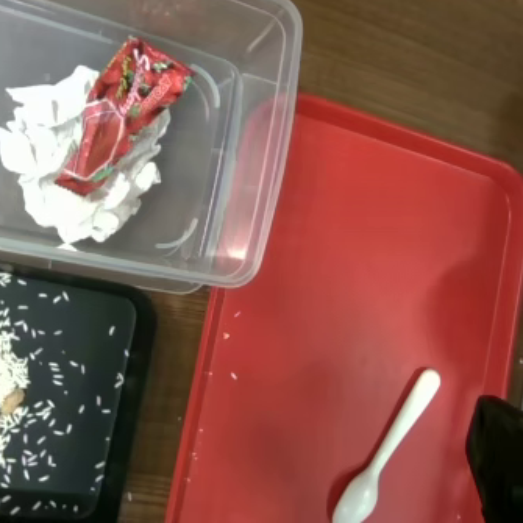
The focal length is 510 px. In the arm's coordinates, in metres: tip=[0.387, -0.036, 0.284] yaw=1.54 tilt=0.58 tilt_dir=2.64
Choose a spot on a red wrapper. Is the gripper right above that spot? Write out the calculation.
Red wrapper: pixel (141, 85)
Going straight down, the gripper lands at: (110, 309)
Error right in the image ≈ 0.016 m
Error up in the image ≈ 0.162 m
Image right, in the arm's axes = (cos(yaw), sin(yaw)) = (cos(1.54), sin(1.54)) = (0.031, 1.000)
Image up, in the arm's axes = (-sin(yaw), cos(yaw)) = (-1.000, 0.031)
Move = error right × image right + error up × image up = 0.016 × (0.031, 1.000) + 0.162 × (-1.000, 0.031) = (-0.162, 0.021) m
Target = tip + move = (0.387, -0.036) + (-0.162, 0.021) = (0.225, -0.015) m
Length of the move = √((-0.162)² + 0.021²) = 0.163 m
Lined up (within 0.02 m)? 0.163 ≥ 0.02, so no
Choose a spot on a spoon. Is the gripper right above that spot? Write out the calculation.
Spoon: pixel (367, 498)
Going straight down, the gripper lands at: (110, 309)
Error right in the image ≈ 0.214 m
Error up in the image ≈ -0.161 m
Image right, in the arm's axes = (cos(yaw), sin(yaw)) = (cos(1.54), sin(1.54)) = (0.031, 1.000)
Image up, in the arm's axes = (-sin(yaw), cos(yaw)) = (-1.000, 0.031)
Move = error right × image right + error up × image up = 0.214 × (0.031, 1.000) + (-0.161) × (-1.000, 0.031) = (0.168, 0.209) m
Target = tip + move = (0.387, -0.036) + (0.168, 0.209) = (0.555, 0.173) m
Length of the move = √(0.168² + 0.209²) = 0.268 m
Lined up (within 0.02 m)? 0.268 ≥ 0.02, so no
